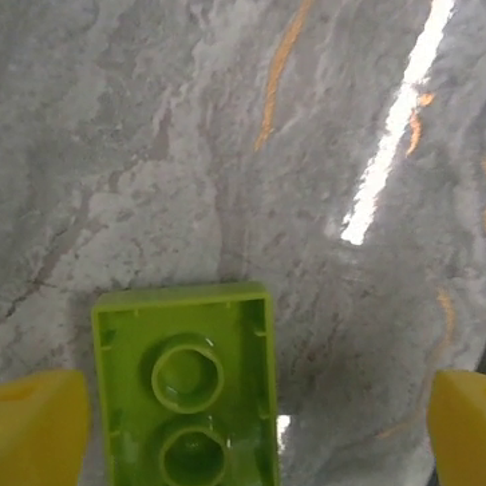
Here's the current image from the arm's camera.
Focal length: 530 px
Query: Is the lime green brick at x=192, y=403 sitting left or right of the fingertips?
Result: The lime green brick at x=192, y=403 lies to the gripper's left.
